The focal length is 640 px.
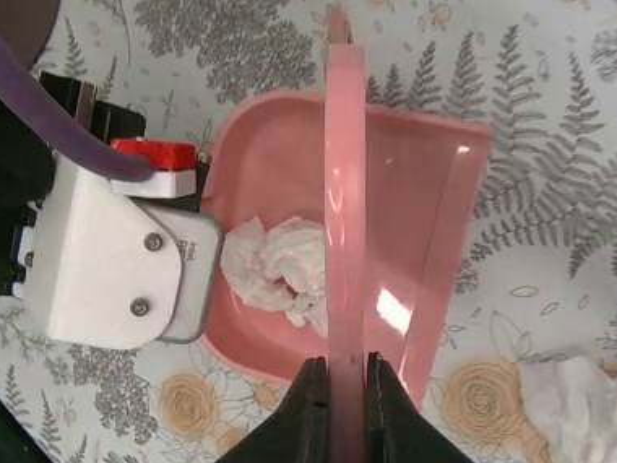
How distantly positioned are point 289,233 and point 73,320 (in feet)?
0.493

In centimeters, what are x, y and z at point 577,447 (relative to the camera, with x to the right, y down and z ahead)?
(12.3, 9.9, 27.6)

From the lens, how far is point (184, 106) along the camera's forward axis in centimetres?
36.3

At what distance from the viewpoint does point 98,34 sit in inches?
15.22

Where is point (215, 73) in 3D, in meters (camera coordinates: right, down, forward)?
(-0.049, -0.083, 0.354)

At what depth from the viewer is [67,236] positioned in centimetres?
18.5

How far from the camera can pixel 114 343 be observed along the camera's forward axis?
0.192 metres

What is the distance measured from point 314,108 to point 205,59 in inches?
3.09

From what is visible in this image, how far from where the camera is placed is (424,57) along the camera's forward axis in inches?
11.97

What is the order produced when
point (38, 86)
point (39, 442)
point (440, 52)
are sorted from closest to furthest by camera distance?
point (38, 86) < point (440, 52) < point (39, 442)

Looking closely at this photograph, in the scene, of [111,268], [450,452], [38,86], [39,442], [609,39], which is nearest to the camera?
[450,452]

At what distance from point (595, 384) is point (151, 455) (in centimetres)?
25.7

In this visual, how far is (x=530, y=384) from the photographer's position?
285 mm

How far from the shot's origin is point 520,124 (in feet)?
0.937

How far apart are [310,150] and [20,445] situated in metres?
0.292

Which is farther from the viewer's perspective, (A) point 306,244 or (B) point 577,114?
(A) point 306,244

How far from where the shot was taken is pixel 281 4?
1.100 ft

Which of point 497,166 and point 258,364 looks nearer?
point 497,166

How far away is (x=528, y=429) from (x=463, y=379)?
0.125ft

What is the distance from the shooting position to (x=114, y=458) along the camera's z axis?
0.394 m

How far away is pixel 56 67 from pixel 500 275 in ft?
0.947

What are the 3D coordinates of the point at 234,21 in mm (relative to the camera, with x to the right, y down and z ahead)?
(-38, -108, 347)

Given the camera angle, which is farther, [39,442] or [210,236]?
[39,442]
